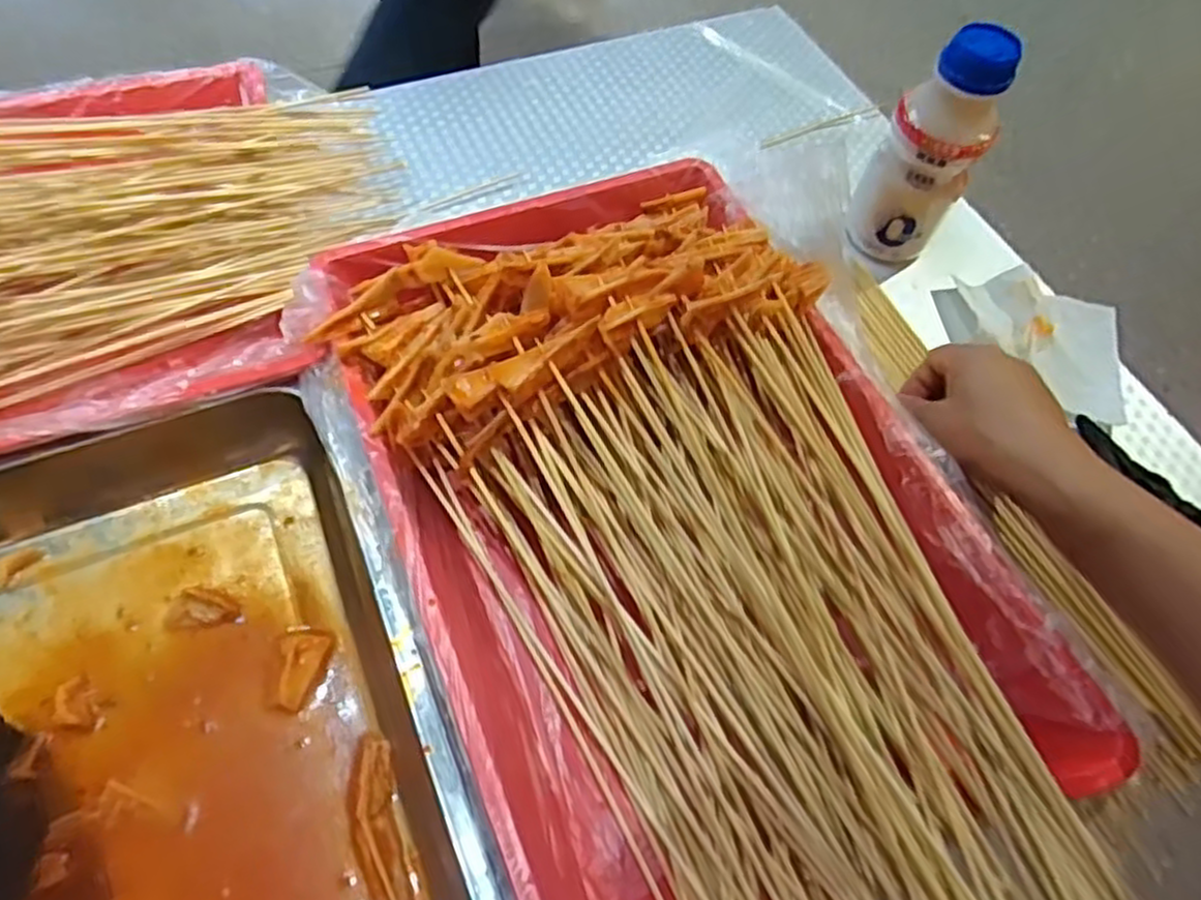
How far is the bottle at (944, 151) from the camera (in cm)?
51.7
